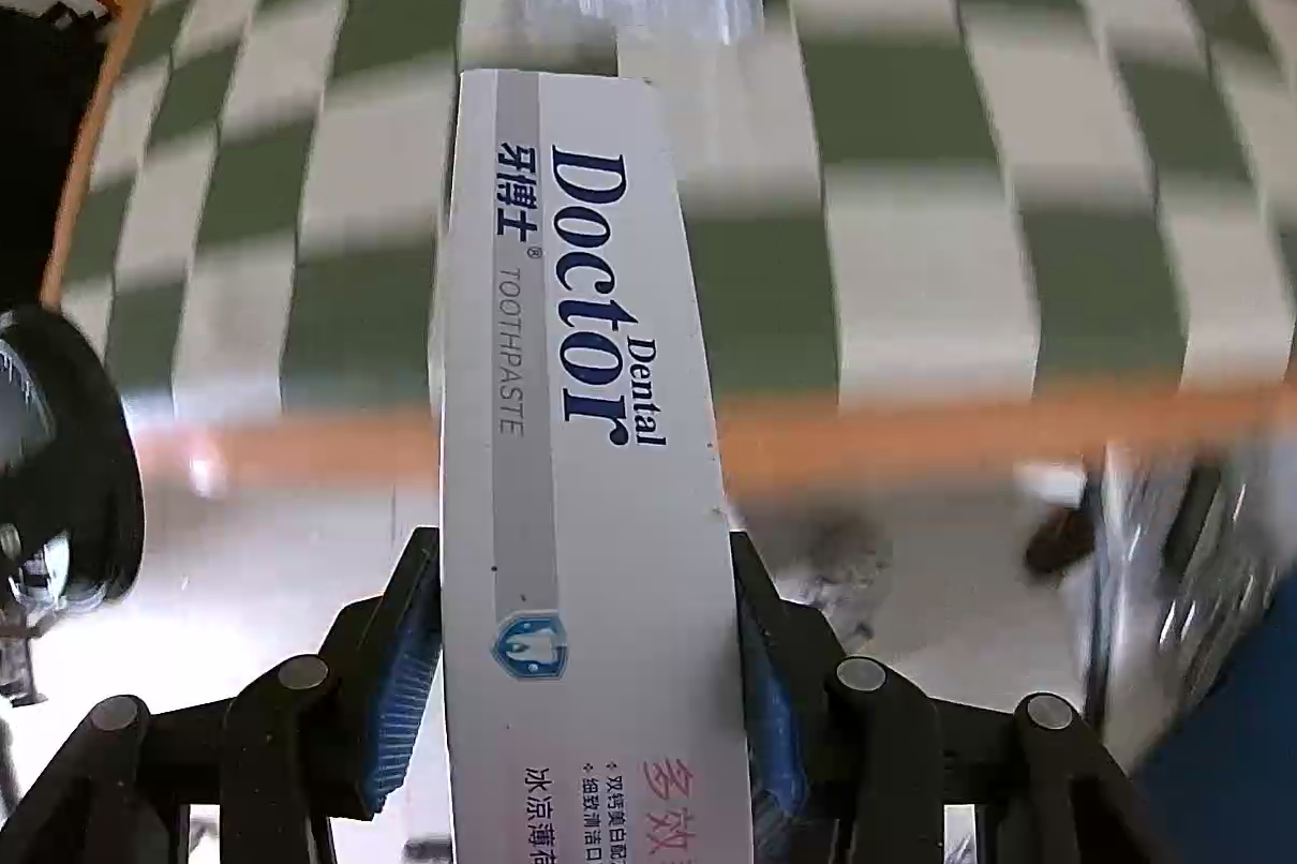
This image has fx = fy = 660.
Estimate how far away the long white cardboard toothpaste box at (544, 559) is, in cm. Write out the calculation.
Physical size ≈ 4.6 cm
Opposite edges: (442, 567), (728, 547)
Apparent size = √((728 − 442)² + (567 − 547)²) = 287 px
Depth = focal length × physical size / apparent size = 660 × 4.6 / 287 = 10.6 cm
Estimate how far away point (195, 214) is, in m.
0.296
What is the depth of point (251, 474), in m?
0.267
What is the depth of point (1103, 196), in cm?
19.3
